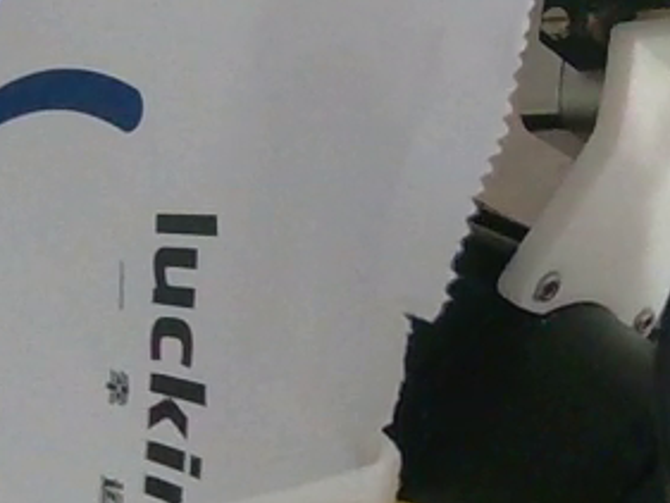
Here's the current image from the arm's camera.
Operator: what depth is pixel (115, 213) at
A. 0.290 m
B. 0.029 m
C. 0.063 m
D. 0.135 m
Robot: D
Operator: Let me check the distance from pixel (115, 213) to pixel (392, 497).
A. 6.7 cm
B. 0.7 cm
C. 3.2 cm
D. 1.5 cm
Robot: A
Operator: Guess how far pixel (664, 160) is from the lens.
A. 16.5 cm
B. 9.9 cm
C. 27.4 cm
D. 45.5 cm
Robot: A
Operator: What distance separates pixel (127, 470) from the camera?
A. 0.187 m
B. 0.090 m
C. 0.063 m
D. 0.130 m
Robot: D
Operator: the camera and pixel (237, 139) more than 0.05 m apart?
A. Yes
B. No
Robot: A
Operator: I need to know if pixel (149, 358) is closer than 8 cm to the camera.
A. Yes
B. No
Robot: B
